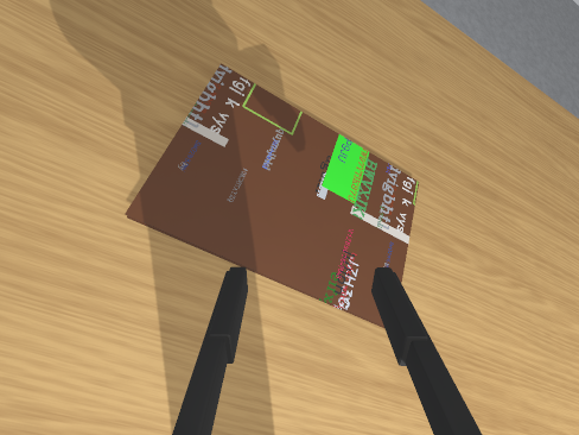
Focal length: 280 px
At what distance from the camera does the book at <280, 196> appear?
0.228 metres
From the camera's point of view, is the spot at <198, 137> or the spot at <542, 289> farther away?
the spot at <542, 289>
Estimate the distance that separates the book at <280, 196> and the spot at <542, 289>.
0.344 metres
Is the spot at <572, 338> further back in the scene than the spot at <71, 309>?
yep
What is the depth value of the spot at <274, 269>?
0.210 metres
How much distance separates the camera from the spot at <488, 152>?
0.371 metres
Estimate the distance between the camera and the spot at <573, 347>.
0.330 metres
